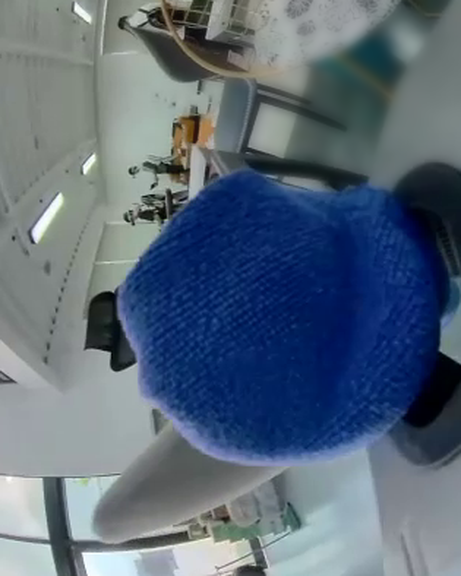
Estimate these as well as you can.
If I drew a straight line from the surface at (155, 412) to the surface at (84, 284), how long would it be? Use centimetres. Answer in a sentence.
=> Between the surface at (155, 412) and the surface at (84, 284), the distance is 315 cm.
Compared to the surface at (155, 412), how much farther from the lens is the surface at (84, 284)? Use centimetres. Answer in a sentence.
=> Behind the surface at (155, 412), at a greater camera distance, sits the surface at (84, 284), by 193 cm.
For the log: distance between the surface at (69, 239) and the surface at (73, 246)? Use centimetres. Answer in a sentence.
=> Measured point to point, the surface at (69, 239) and the surface at (73, 246) are 28 cm apart.
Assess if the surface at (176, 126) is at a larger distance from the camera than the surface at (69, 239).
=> yes
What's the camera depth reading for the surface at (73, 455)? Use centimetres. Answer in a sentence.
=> From where the picture was taken, the surface at (73, 455) is about 204 cm away.
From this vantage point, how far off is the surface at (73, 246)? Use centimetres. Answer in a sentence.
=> The distance from the camera to the surface at (73, 246) comes out to 418 cm.
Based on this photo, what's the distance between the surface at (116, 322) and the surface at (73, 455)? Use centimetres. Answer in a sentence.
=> A straight line from the surface at (116, 322) to the surface at (73, 455) would be 266 cm long.
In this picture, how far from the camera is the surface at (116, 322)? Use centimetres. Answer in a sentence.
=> The surface at (116, 322) sits 100 cm from the camera.
